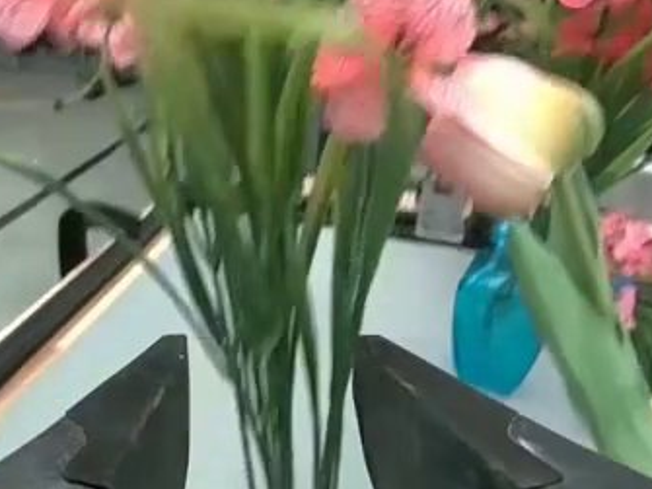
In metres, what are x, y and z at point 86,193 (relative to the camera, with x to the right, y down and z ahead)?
(-1.123, -0.239, 2.818)

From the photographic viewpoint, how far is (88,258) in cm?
59.9

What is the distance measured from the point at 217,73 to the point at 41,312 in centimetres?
45.2

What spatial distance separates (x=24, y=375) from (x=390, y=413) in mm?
440

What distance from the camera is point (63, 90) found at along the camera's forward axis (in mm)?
4377

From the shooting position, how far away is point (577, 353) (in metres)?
0.15

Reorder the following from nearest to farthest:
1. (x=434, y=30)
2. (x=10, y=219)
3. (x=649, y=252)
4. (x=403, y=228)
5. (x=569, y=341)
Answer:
(x=434, y=30) → (x=569, y=341) → (x=649, y=252) → (x=403, y=228) → (x=10, y=219)

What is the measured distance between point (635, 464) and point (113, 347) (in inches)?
16.55

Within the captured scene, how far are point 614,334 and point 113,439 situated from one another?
129mm

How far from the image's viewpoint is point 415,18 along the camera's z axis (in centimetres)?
12.7

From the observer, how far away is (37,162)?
3.11m

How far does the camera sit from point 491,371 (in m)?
0.50

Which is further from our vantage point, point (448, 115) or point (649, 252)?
point (649, 252)

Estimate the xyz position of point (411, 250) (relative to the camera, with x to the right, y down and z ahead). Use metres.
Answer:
(0.088, 0.007, 0.709)

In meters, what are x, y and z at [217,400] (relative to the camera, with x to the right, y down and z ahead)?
(-0.082, 0.116, 0.460)

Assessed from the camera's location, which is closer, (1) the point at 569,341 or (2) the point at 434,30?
(2) the point at 434,30

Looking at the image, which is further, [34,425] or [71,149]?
[71,149]

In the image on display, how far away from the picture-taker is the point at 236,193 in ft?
0.44

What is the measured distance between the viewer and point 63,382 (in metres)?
0.45

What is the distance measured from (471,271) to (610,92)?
0.589ft

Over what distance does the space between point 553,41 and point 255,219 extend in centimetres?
25.0

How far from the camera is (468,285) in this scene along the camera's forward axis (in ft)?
1.57

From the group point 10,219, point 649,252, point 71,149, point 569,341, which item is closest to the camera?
point 569,341
